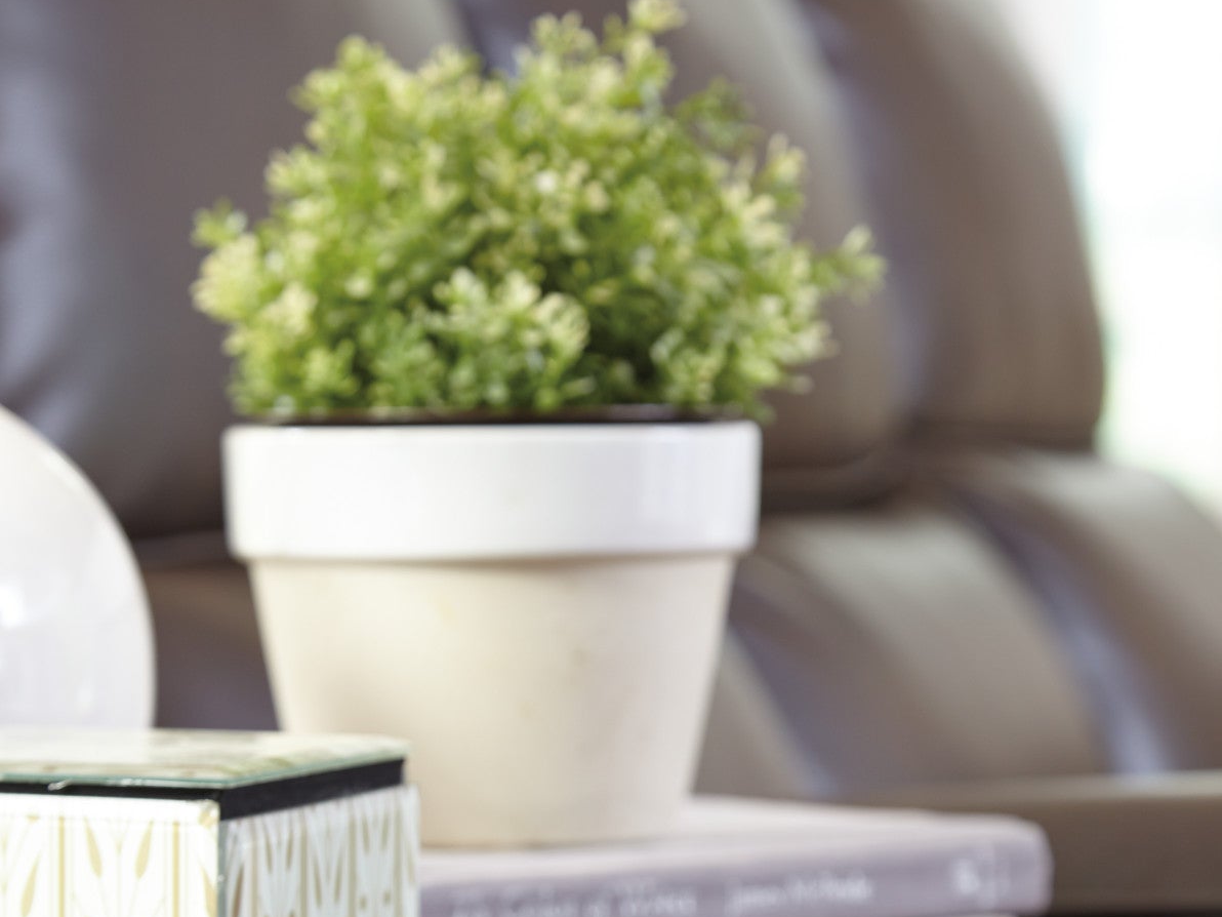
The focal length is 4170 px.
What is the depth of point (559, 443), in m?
1.05
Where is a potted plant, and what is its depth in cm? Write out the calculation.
Location: (511, 412)
Edge pixels: (479, 841), (542, 22)
Span in the image = sqrt((542 - 479)**2 + (841 - 22)**2) = 821 px
Actual span ~ 21.2 cm
Distance from the camera = focal length * actual span / span in the image = 4170 * 21.2 / 821 = 107.7 cm
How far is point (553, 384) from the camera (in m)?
1.07
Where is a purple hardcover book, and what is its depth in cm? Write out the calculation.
Location: (725, 881)
Edge pixels: (422, 912), (1046, 849)
Span in the image = sqrt((1046 - 422)**2 + (912 - 849)**2) = 627 px
Actual span ~ 15.8 cm
Distance from the camera = focal length * actual span / span in the image = 4170 * 15.8 / 627 = 105.1 cm
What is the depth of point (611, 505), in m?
1.06
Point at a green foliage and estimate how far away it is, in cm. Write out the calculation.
Location: (523, 242)
Edge pixels: (208, 254), (863, 230)
Span in the image = sqrt((863 - 208)**2 + (254 - 230)**2) = 655 px
Actual span ~ 17.0 cm
Distance from the camera = focal length * actual span / span in the image = 4170 * 17.0 / 655 = 108.2 cm
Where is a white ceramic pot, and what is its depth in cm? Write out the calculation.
Location: (502, 605)
Edge pixels: (230, 534), (716, 661)
Span in the image = sqrt((716 - 230)**2 + (661 - 534)**2) = 502 px
Actual span ~ 12.9 cm
Distance from the camera = focal length * actual span / span in the image = 4170 * 12.9 / 502 = 107.2 cm
